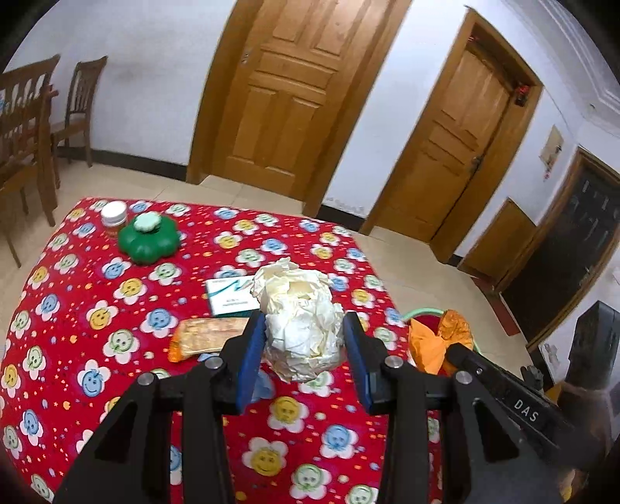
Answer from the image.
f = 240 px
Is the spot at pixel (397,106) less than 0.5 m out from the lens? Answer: nope
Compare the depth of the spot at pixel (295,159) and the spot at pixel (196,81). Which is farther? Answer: The spot at pixel (295,159) sits farther back.
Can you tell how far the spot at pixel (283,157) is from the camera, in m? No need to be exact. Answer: The spot at pixel (283,157) sits about 1.6 m away.
